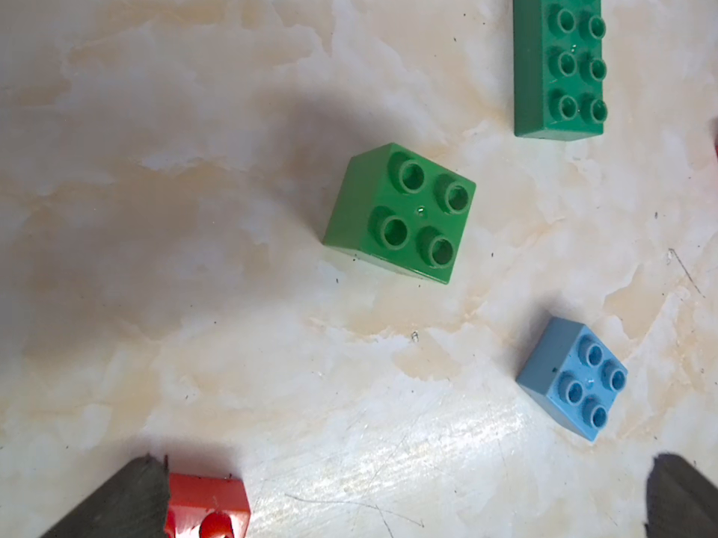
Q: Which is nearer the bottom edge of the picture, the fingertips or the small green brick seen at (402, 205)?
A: The fingertips.
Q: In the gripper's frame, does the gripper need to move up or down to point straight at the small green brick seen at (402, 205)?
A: Up.
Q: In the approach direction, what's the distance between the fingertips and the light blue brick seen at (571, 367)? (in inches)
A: 3.4 inches.
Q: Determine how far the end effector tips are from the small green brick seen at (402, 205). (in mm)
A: 72 millimeters.
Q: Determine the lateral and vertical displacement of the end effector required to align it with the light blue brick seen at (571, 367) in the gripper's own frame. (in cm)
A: 6.8 centimeters to the right, 5.2 centimeters down.
